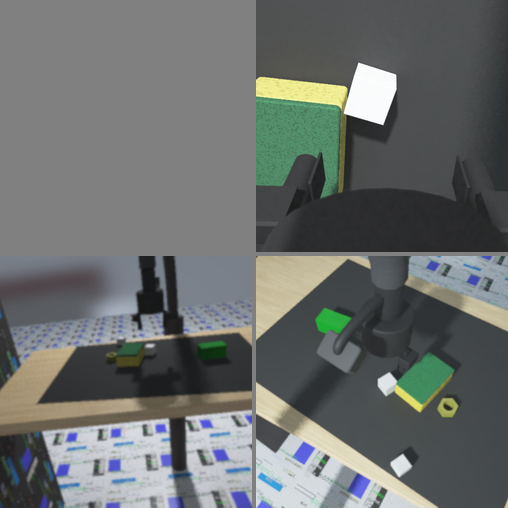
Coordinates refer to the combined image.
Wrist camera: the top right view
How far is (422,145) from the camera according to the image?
0.767 feet

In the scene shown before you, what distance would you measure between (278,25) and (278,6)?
12 mm

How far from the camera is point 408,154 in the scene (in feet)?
0.78

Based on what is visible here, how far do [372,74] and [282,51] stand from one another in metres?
0.07

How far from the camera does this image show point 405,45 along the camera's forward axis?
0.631 ft

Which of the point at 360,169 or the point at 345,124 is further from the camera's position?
the point at 360,169

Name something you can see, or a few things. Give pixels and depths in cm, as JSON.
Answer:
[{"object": "sponge", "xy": [292, 129], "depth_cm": 18.4}, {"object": "block", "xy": [370, 94], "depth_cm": 18.1}]

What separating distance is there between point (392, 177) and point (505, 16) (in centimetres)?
15.5

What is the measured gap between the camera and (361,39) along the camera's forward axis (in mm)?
192

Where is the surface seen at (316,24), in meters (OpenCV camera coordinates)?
(-0.044, -0.068, 0.188)

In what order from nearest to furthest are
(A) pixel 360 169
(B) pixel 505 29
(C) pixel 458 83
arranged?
(B) pixel 505 29 < (C) pixel 458 83 < (A) pixel 360 169

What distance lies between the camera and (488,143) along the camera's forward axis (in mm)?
231

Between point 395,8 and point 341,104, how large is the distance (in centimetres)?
7.1

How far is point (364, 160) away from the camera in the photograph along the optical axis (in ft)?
0.80

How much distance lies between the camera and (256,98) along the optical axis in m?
0.18

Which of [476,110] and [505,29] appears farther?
[476,110]

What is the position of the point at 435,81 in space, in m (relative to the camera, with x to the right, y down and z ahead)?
(0.039, -0.032, 0.205)

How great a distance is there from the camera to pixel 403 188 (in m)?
0.26
